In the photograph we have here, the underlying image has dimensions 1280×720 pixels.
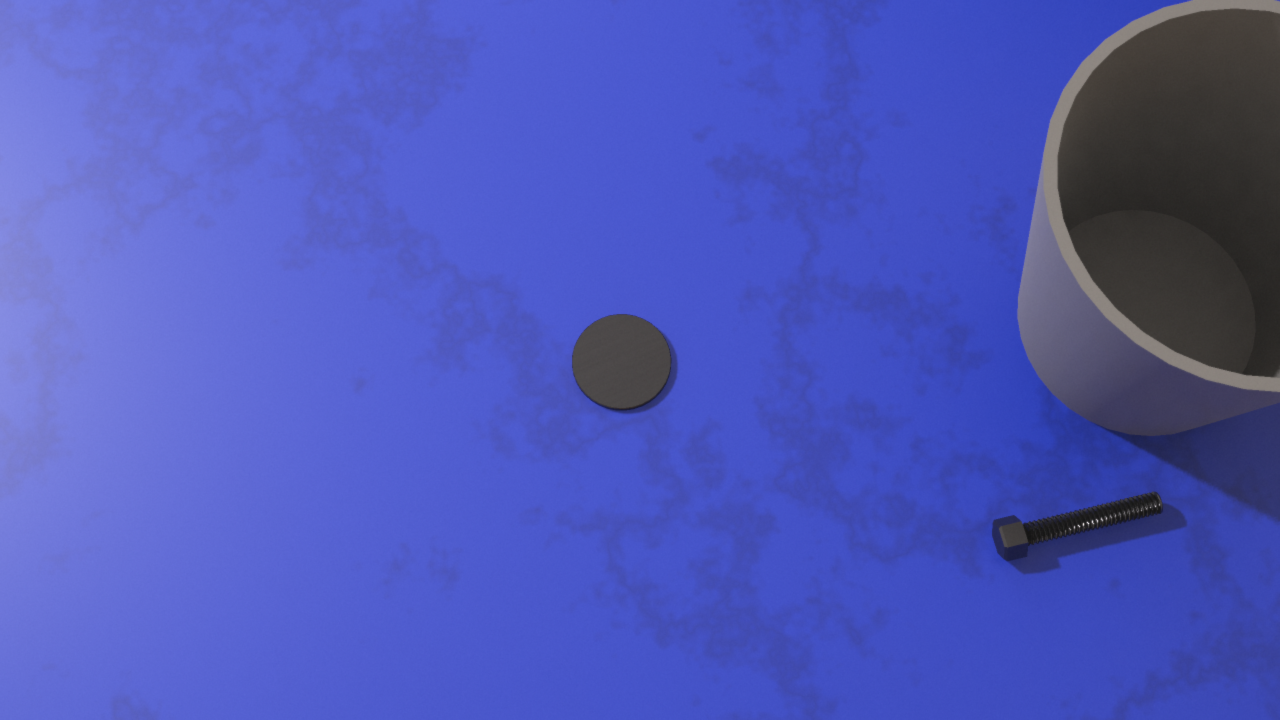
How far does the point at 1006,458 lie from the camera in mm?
423

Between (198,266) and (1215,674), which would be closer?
(1215,674)

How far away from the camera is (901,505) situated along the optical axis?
0.419 m

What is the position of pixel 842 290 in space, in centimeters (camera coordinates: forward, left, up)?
(43.6, -5.3, 1.8)

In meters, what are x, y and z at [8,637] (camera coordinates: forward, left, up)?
(0.407, 0.154, -0.068)

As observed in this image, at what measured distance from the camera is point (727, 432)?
0.424 m

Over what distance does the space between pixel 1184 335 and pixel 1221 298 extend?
0.015 m

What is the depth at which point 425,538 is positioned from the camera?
1.363 feet

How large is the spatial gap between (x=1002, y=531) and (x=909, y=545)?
23 mm

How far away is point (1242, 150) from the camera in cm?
40.7

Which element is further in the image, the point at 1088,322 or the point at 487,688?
the point at 487,688

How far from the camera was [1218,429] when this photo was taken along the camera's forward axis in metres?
0.425

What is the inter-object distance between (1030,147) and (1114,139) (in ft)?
0.151

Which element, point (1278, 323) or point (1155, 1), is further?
point (1155, 1)

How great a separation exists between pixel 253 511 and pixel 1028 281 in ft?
0.654

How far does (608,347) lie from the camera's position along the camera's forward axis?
42.9 cm

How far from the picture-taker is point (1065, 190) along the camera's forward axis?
409mm
